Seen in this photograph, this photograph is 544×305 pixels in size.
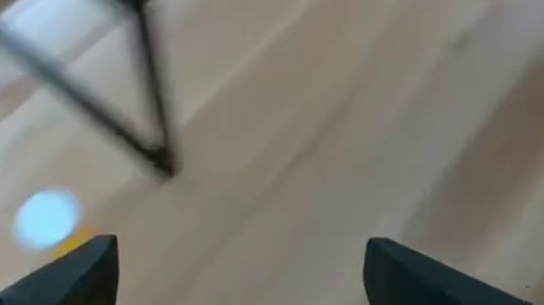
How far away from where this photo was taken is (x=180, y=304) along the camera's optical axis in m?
0.26

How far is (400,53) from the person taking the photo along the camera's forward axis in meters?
0.34

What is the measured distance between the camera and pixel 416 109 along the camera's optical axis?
1.071ft

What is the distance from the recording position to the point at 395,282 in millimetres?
96

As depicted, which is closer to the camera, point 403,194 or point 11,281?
point 11,281

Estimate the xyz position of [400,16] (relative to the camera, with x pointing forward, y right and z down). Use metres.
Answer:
(0.359, 0.086, -0.092)

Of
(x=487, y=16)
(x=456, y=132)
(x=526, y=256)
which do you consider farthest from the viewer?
(x=487, y=16)

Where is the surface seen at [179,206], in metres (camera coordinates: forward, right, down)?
(0.284, -0.054, 0.031)

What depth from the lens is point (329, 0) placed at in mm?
360

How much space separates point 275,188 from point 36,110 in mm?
158

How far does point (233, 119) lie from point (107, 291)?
0.23 meters

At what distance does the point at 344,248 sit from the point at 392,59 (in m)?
0.13

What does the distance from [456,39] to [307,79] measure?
0.10 metres

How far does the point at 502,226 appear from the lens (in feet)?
0.97

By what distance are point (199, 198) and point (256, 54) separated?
0.353 ft

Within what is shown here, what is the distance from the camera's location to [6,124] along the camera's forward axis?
0.976ft

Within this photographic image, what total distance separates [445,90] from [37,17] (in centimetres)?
27.6

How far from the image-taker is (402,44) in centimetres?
34.8

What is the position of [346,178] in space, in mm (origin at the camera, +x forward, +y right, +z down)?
(301, 42, 16)

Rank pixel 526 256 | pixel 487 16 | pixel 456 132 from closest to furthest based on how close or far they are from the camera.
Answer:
pixel 526 256 < pixel 456 132 < pixel 487 16

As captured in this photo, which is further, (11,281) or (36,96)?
(36,96)

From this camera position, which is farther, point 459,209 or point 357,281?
point 459,209

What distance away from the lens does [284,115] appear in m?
0.32
